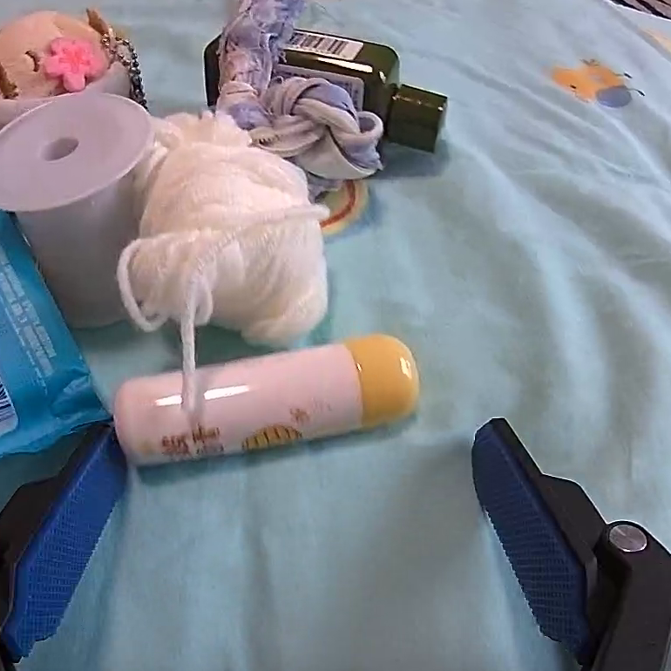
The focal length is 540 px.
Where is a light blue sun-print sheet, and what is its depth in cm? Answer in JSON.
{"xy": [599, 260], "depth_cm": 14.6}
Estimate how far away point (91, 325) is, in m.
0.134
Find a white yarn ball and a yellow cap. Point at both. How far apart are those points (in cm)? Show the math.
White yarn ball: at (242, 252), depth ≈ 11.1 cm
Yellow cap: at (385, 381), depth ≈ 11.2 cm
Difference in the image plane ≈ 4.1 cm
Depth difference = 11.2 − 11.1 = 0.1 cm
Total distance = √(difference in the image plane² + depth difference²) = √(4.1² + 0.1²) = 4.1 cm
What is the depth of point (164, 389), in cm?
10.7
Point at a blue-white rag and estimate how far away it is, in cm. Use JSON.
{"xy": [319, 128], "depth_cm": 14.3}
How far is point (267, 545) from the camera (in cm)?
9.9
